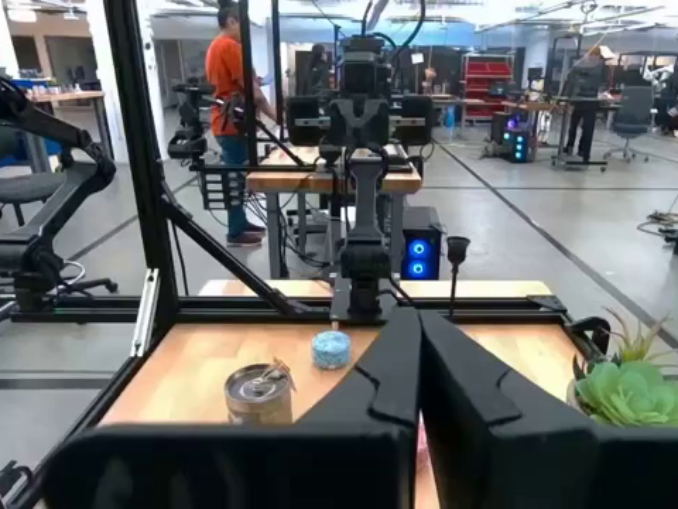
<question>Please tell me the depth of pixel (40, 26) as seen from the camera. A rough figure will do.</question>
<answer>510 centimetres</answer>
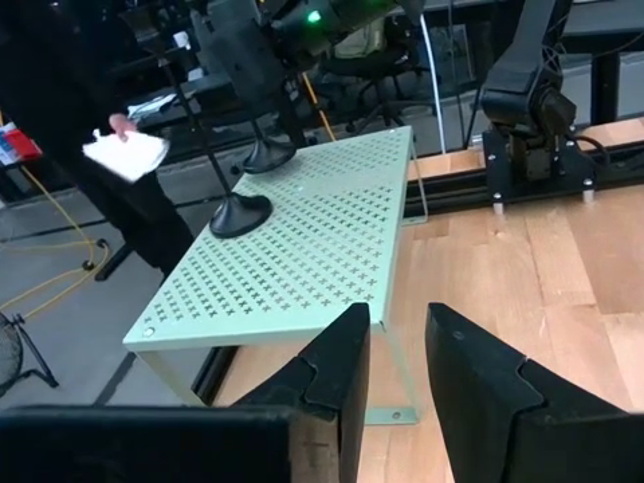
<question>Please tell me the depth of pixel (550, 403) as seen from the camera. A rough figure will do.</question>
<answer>6 centimetres</answer>
